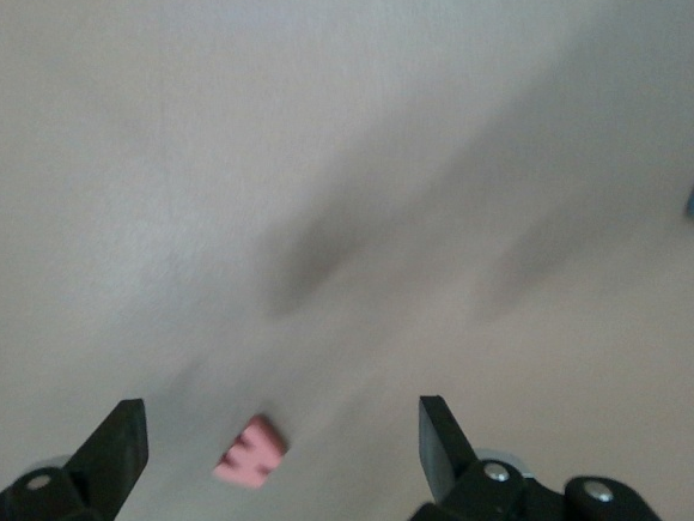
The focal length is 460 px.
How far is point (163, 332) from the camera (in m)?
0.221
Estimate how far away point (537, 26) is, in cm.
17.6
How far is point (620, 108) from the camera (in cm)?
18.0
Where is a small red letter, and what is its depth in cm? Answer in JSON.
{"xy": [249, 450], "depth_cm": 22.4}
